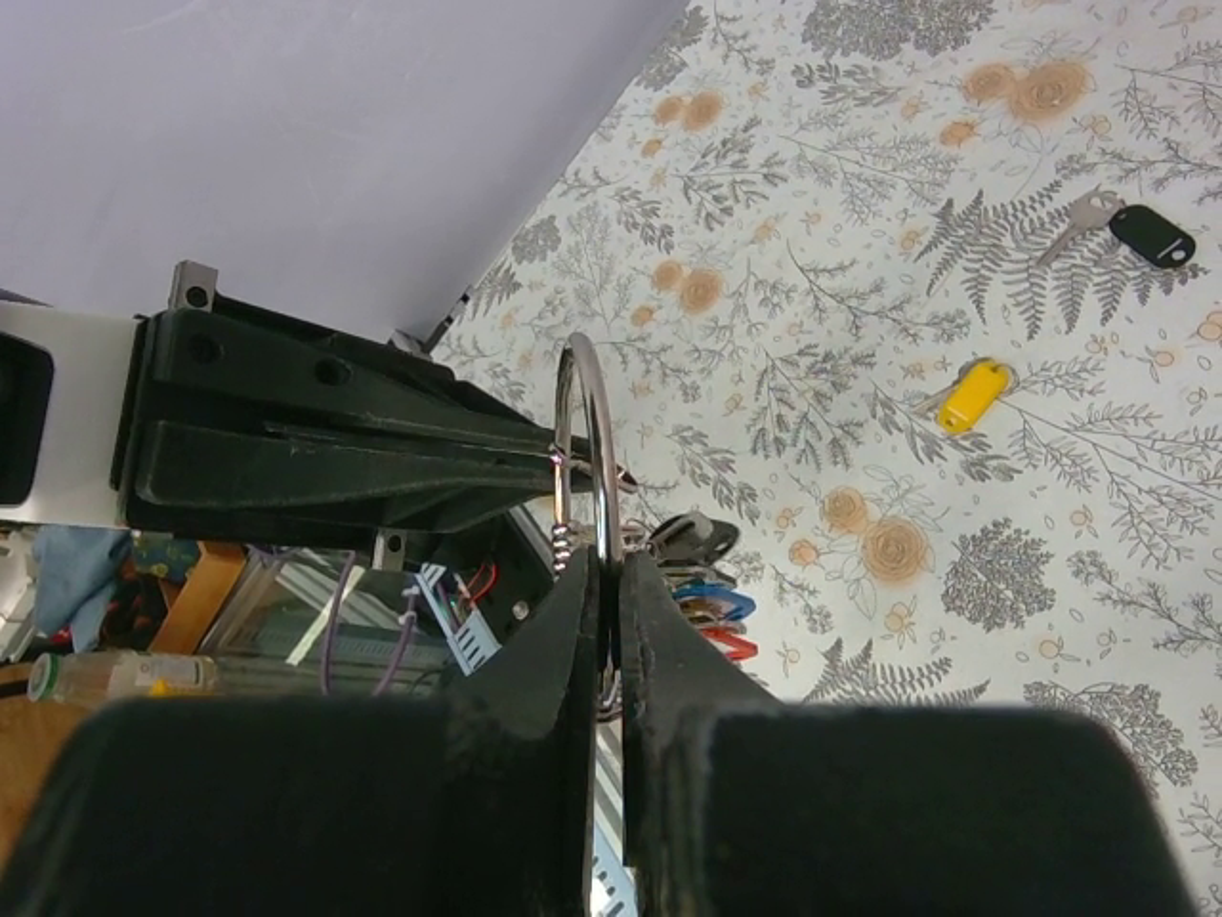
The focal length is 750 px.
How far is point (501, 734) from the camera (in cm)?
3.8
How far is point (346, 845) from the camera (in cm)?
3.0
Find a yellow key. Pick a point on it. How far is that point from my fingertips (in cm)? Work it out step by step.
Where the fingertips would meet: pixel (614, 560), depth ≈ 14.9 cm
Yellow key: pixel (986, 381), depth ≈ 44.3 cm
Ahead = object depth - fingertip depth = 44.3 - 14.9 = 29.4 cm
Right of the fingertips ≈ 22.0 cm
Down from the fingertips ≈ -7.0 cm
Distance = sqrt(ahead^2 + right^2 + down^2) = sqrt(29.4^2 + 22.0^2 + (-7.0)^2) = 37.4 cm
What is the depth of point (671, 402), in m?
0.586
